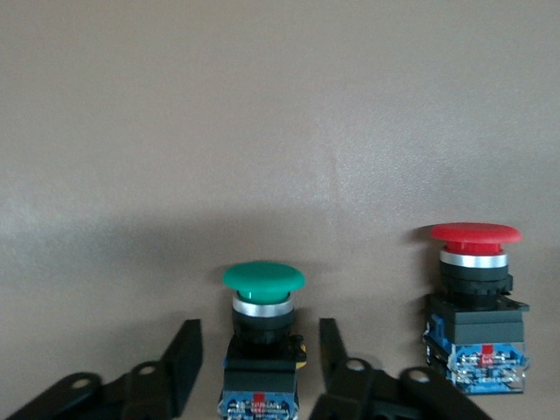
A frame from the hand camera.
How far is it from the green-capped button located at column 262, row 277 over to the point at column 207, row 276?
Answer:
1.5 inches.
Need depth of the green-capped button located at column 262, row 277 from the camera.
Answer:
6.1 inches.
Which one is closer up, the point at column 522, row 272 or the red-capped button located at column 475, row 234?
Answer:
The red-capped button located at column 475, row 234.
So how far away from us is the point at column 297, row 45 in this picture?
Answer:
7.0 inches.
